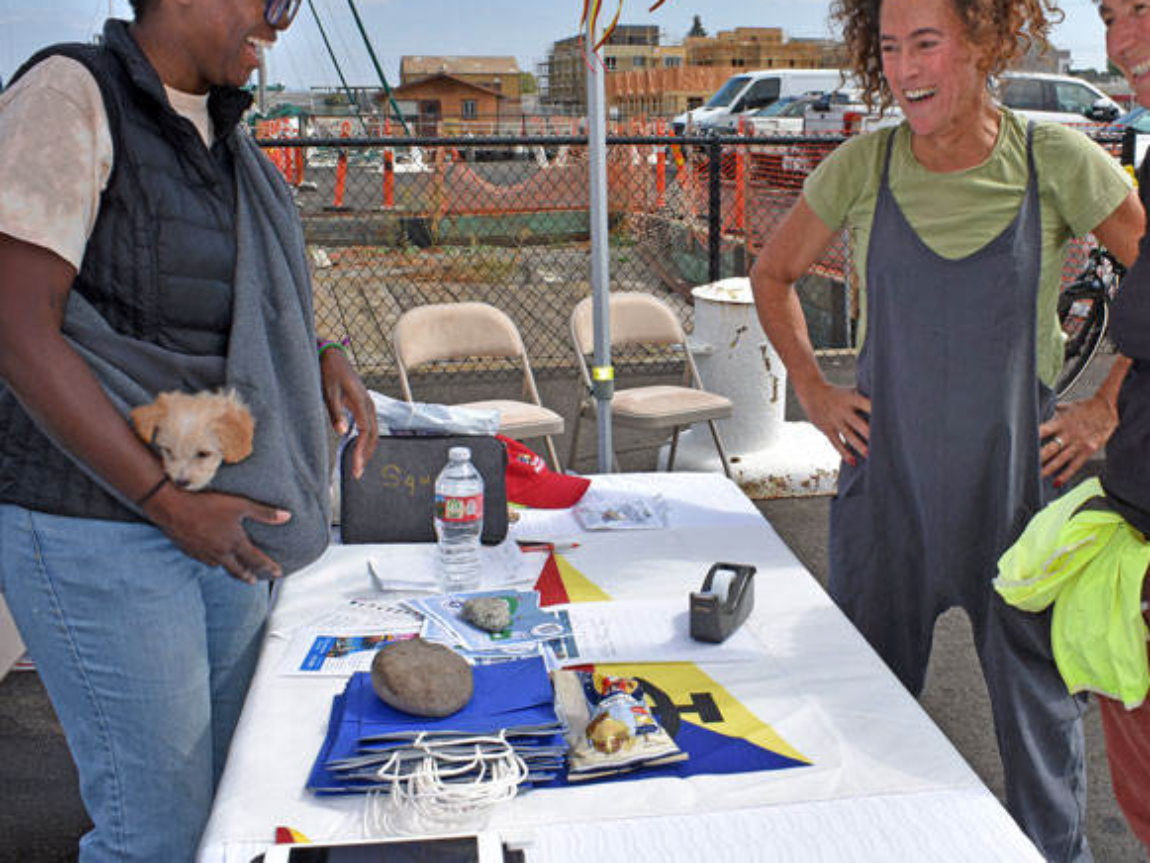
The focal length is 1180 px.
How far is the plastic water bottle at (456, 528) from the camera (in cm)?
226.8
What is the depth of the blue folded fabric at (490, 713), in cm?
157.8
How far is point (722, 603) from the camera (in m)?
1.982
